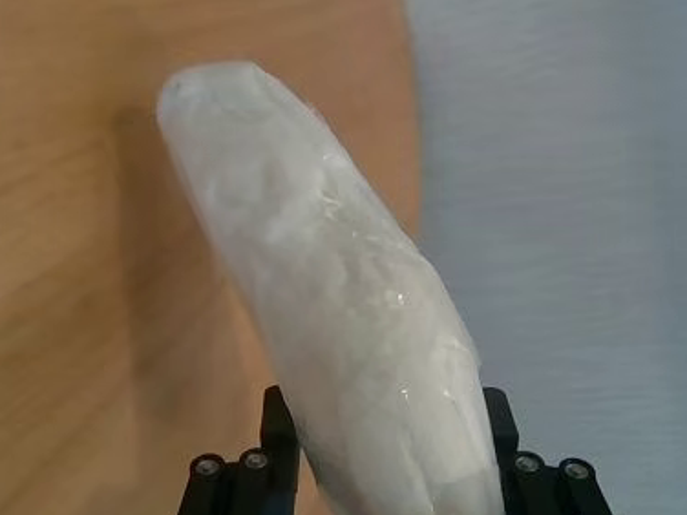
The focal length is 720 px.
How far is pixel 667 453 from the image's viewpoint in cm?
41.2

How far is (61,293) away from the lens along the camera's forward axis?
0.17 meters

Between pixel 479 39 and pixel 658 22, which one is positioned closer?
pixel 658 22

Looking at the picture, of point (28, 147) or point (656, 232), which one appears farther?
point (656, 232)

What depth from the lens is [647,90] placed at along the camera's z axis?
1.263ft

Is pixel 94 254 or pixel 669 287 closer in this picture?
pixel 94 254

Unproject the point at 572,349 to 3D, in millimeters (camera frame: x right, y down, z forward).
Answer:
(134, 54, 426)

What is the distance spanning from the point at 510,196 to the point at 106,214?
0.949ft

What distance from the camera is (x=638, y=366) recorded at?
16.18 inches

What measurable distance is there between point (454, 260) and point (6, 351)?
32.6cm

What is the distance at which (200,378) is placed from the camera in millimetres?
214

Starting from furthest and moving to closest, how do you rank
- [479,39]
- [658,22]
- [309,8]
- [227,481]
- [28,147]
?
[479,39] → [658,22] → [309,8] → [28,147] → [227,481]

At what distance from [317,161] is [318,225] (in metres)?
0.02

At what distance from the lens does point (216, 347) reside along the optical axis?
22.3 centimetres

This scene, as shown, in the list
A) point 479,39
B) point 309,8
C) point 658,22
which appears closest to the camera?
point 309,8

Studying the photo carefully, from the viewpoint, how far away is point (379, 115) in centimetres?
37.0

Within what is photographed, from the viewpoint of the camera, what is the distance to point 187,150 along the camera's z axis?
6.73 inches

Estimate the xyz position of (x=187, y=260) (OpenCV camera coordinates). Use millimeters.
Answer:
(-47, 1, 216)

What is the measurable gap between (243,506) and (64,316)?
71 mm

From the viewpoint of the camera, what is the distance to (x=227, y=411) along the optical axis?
224mm

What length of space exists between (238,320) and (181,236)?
36 millimetres

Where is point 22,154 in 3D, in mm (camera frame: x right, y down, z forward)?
(-75, -24, 166)

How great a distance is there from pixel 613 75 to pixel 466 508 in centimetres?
32.0
